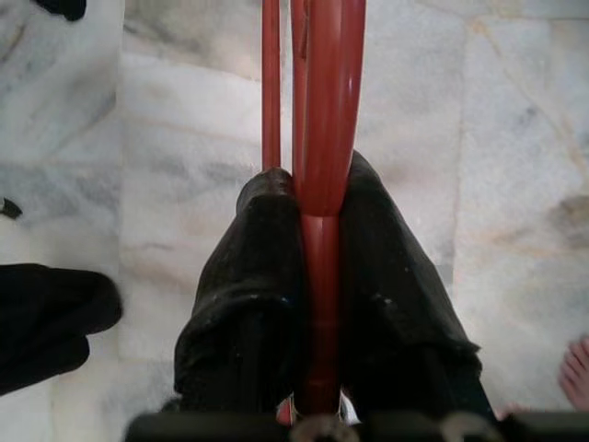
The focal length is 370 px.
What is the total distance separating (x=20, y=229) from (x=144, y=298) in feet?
0.853

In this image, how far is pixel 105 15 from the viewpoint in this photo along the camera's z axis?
71.3 centimetres

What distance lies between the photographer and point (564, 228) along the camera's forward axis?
0.633 m

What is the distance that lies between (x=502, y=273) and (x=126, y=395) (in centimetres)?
67.9

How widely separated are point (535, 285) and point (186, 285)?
60.1cm

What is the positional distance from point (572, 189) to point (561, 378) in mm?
320

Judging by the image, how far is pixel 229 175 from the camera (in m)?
0.664

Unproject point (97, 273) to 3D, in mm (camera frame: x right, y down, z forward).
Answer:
(-343, 110, 650)

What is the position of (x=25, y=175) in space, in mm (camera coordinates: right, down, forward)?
(-488, -66, 678)

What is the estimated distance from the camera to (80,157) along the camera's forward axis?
677mm

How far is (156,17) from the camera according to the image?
0.709 m

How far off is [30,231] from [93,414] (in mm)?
340

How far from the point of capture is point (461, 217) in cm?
64.5

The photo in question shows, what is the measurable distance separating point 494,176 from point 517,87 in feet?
0.563

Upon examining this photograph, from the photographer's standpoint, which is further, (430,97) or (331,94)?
(430,97)

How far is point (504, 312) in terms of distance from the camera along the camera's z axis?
0.623 meters

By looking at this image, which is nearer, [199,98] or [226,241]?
[226,241]

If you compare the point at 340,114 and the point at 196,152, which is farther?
the point at 196,152

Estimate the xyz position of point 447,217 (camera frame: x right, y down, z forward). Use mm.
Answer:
(273, 10, 645)

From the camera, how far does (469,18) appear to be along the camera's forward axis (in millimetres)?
689

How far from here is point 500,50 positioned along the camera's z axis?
26.78 inches
